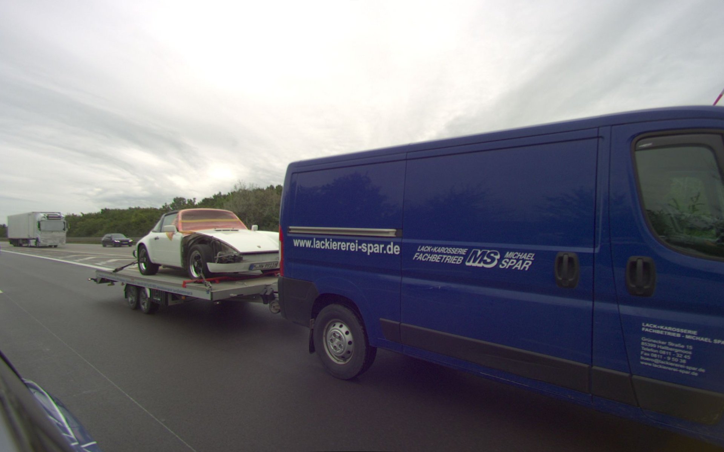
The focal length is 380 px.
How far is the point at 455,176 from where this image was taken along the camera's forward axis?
2.97m

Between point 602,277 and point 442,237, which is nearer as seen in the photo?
point 602,277

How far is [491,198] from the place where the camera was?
2.76 metres

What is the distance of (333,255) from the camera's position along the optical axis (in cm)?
367

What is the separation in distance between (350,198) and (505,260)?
1552mm

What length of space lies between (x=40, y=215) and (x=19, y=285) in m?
42.9

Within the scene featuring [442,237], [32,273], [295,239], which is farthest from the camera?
[32,273]

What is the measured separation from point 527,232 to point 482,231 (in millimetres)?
385

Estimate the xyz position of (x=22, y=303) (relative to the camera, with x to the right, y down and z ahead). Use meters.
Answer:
(-7.38, 1.69, 8.33)

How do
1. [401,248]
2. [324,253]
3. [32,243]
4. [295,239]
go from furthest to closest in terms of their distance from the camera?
1. [32,243]
2. [295,239]
3. [324,253]
4. [401,248]

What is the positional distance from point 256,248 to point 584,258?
3418 millimetres

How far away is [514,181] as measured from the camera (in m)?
4.25

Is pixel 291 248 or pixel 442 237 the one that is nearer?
pixel 442 237

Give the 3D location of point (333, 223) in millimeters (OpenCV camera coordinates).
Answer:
(-229, -14, 3766)

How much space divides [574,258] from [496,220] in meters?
2.00

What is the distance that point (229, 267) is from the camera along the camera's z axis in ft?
28.5

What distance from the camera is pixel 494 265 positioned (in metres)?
2.69

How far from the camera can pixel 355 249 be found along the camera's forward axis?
11.6 feet

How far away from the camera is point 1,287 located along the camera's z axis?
36.2 feet

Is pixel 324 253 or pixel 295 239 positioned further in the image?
pixel 295 239

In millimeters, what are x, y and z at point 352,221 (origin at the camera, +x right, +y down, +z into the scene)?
(-36, -28, 3558)

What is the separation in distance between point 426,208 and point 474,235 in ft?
1.81

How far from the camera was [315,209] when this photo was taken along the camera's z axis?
154 inches
